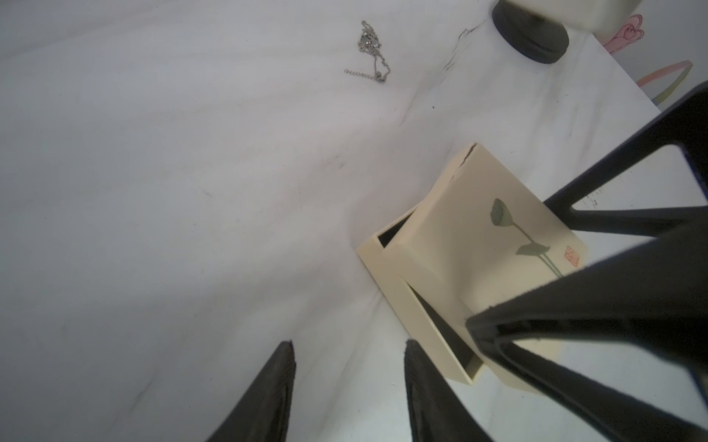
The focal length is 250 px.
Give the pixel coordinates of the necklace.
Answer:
[370, 50]

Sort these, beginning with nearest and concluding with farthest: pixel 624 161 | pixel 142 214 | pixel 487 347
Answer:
pixel 487 347
pixel 624 161
pixel 142 214

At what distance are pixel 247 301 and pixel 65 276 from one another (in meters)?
0.085

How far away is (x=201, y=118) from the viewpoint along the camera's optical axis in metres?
0.170

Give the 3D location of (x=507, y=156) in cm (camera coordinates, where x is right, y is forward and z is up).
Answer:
(15.1, 24.0, 5.4)

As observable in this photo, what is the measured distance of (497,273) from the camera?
117 millimetres

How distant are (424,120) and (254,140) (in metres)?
0.149

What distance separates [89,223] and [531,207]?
9.34 inches

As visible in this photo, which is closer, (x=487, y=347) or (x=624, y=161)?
(x=487, y=347)

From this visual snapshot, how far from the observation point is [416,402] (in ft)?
0.274

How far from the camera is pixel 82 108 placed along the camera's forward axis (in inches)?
5.96

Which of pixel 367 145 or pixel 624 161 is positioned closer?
pixel 624 161

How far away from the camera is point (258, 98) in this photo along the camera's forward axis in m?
0.188

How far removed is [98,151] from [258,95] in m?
0.103

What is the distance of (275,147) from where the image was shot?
0.177 meters

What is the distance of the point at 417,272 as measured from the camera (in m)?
0.116

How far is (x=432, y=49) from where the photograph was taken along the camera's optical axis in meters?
0.274

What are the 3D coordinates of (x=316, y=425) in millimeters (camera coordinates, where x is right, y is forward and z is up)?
(-17, 124, -99)
